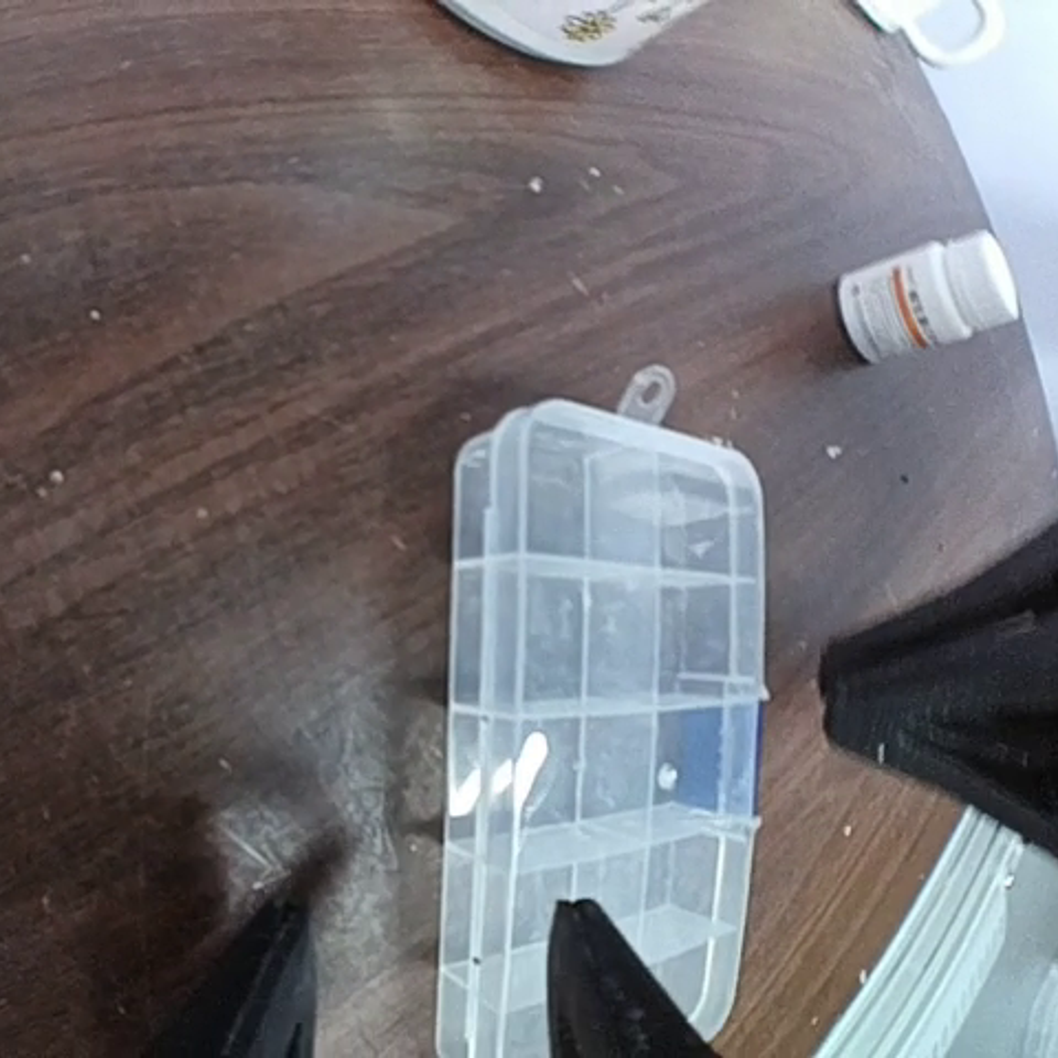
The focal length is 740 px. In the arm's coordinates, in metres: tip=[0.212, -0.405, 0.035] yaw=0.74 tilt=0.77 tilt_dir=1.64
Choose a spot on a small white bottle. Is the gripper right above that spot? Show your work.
Small white bottle: at (942, 292)
Going straight down, the gripper lands at: (352, 886)
Offset right in the picture ≈ 0.174 m
Offset up in the picture ≈ 0.147 m
Picture right, in the arm's axes = (cos(yaw), sin(yaw)) = (cos(0.74), sin(0.74)) = (0.738, 0.674)
Picture up, in the arm's axes = (-sin(yaw), cos(yaw)) = (-0.674, 0.738)
Move = offset right * picture right + offset up * picture up = 0.174 * (0.738, 0.674) + 0.147 * (-0.674, 0.738) = (0.029, 0.226) m
Target = tip + move = (0.212, -0.405) + (0.029, 0.226) = (0.241, -0.179) m
Length of the move = sqrt(0.029^2 + 0.226^2) = 0.228 m
Lined up (within 0.02 m)? 0.228 >= 0.02, so no
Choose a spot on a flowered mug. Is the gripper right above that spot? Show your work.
Flowered mug: at (569, 31)
Going straight down, the gripper lands at: (352, 886)
Offset right in the picture ≈ 0.036 m
Offset up in the picture ≈ 0.176 m
Picture right, in the arm's axes = (cos(yaw), sin(yaw)) = (cos(0.74), sin(0.74)) = (0.738, 0.674)
Picture up, in the arm's axes = (-sin(yaw), cos(yaw)) = (-0.674, 0.738)
Move = offset right * picture right + offset up * picture up = 0.036 * (0.738, 0.674) + 0.176 * (-0.674, 0.738) = (-0.092, 0.154) m
Target = tip + move = (0.212, -0.405) + (-0.092, 0.154) = (0.120, -0.251) m
Length of the move = sqrt((-0.092)^2 + 0.154^2) = 0.179 m
Lined up (within 0.02 m)? 0.179 >= 0.02, so no
